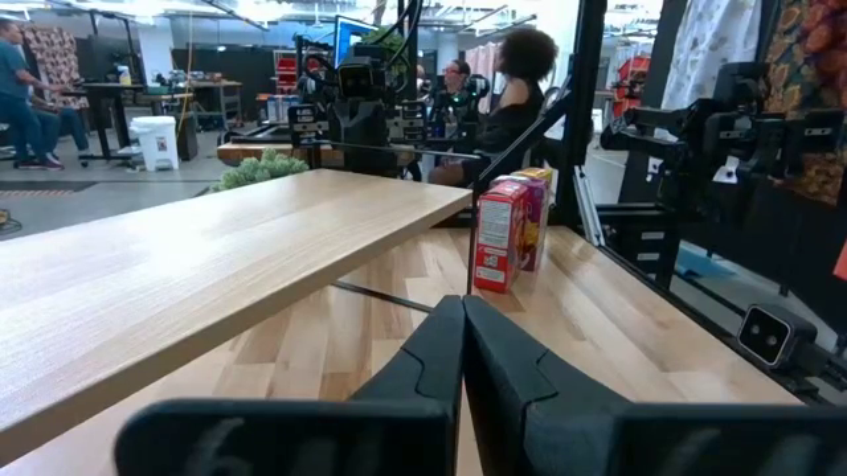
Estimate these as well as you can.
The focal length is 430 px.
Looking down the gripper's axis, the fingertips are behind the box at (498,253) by 393 mm.
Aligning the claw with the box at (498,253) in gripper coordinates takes 76 mm to the right and 137 mm down.
